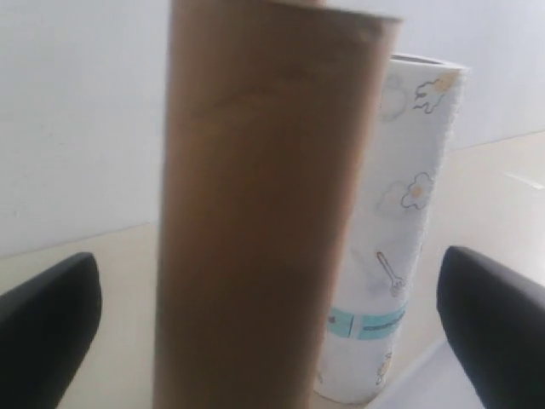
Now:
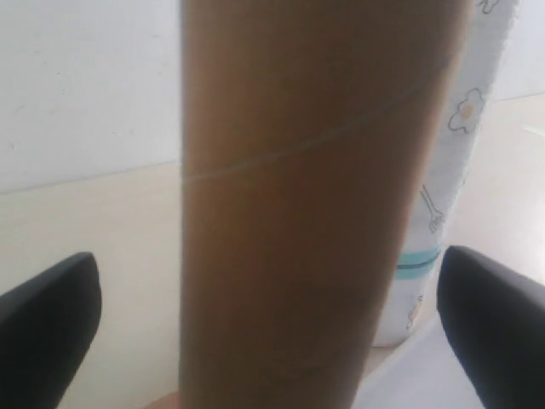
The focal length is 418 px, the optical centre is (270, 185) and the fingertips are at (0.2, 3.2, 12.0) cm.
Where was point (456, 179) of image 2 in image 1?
[413, 247]
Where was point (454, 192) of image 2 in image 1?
[412, 258]
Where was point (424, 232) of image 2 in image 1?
[385, 296]
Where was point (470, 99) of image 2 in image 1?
[418, 181]
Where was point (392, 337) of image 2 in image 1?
[362, 393]
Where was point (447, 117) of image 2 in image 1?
[399, 197]
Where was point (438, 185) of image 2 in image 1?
[395, 253]
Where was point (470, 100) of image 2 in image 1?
[418, 182]
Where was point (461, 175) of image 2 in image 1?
[417, 244]
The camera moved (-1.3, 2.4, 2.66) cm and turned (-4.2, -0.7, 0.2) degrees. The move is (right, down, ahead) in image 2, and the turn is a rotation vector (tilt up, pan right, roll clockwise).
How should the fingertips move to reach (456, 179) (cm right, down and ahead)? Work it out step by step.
Same point in image 1: (413, 247)
Lens distortion: small
With the camera's turn undone = (413, 247) rotated by (4.2, 0.7, -0.2) degrees = (418, 216)
Disparity in x = 418 - 456 = -38 px
Pixels from centre = 418 - 270 = 148 px
Depth = (focal length * move right - pixels from centre * move ahead) / disparity = (418 * (-1.3) - 148 * 2.66) / (-38) = (-543.4 - 393.68) / (-38) = -937.08 / (-38) = 24.7 cm
Right of the camera = (x - centre x) * depth / focal length = (456 - 270) * 24.7 / 418 = 11.0 cm
Down from the camera = (y - centre y) * depth / focal length = (179 - 185) * 24.7 / 418 = -0.4 cm
From the fingertips = (right, down, depth) - fingertips = (11.0, -0.4, 24.7) - (0.2, 3.2, 12.0) = (10.8, -3.6, 12.7) cm
Between the fingers? no
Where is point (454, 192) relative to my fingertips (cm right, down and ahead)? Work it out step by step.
Same point in image 1: (412, 258)
Lens distortion: small
With the camera's turn undone = (412, 258) rotated by (4.2, 0.7, -0.2) degrees = (416, 227)
Disparity in x = 416 - 454 = -38 px
Pixels from centre = 416 - 270 = 146 px
Depth = (focal length * move right - pixels from centre * move ahead) / disparity = (418 * (-1.3) - 146 * 2.66) / (-38) = (-543.4 - 388.36) / (-38) = -931.76 / (-38) = 24.5 cm
Right of the camera: about 10.6 cm
Down from the camera: about 0.4 cm
From the fingertips = (right, down, depth) - fingertips = (10.6, 0.4, 24.5) - (0.2, 3.2, 12.0) = (10.4, -2.8, 12.5) cm
Between the fingers? no
